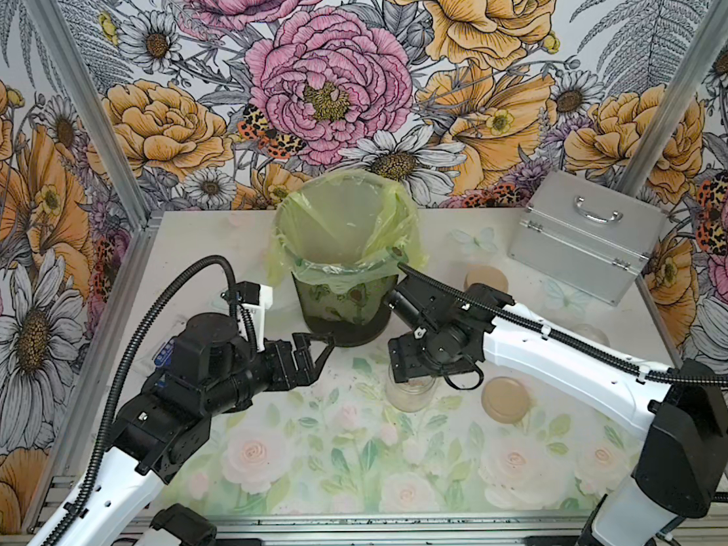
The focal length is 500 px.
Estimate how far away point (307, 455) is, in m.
0.863
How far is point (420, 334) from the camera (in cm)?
75.7
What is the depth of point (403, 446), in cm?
87.0
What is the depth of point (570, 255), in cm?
101.6
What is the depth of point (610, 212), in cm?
101.4
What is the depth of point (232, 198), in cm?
124.5
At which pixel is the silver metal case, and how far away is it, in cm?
(594, 238), 98.4 cm
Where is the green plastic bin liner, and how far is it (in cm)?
(346, 231), 94.1 cm
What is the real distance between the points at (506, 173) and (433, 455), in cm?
67.7
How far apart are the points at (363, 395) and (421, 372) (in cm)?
24.1
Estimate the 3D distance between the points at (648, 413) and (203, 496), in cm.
68.3
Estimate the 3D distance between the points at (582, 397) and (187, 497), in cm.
64.8
